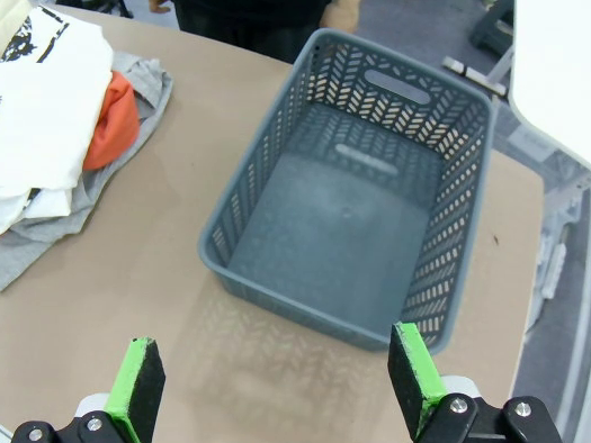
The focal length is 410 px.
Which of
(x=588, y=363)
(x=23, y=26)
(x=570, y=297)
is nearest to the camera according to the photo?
(x=23, y=26)

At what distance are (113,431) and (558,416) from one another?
1.784m

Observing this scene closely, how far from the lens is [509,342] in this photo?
442mm

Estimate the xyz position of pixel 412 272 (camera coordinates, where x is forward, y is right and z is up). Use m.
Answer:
(0.461, 0.136, -0.059)

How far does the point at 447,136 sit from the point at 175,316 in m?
0.394

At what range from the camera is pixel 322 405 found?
0.399 m

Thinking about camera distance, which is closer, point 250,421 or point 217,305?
point 250,421

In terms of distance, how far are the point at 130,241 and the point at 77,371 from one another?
0.160 m

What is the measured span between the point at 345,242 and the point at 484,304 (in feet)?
0.626

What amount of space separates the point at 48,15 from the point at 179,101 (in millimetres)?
213

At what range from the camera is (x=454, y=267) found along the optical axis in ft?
1.164

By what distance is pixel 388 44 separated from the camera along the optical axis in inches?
71.97

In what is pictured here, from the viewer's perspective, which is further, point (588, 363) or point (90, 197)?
point (588, 363)

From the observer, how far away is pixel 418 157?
1.708 ft

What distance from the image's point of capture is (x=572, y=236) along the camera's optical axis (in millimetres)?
1575

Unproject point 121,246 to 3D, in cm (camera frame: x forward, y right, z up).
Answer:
(43.7, -19.9, -2.8)

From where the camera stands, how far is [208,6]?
27.28 inches

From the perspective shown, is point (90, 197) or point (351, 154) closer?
point (90, 197)

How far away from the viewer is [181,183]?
18.63 inches

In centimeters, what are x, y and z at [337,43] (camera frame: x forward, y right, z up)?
(43.8, 4.8, 20.5)

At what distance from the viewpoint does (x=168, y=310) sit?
418 millimetres

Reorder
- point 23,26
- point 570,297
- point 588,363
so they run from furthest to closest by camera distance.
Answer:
point 570,297 > point 588,363 > point 23,26

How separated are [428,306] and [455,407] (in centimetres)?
30.0
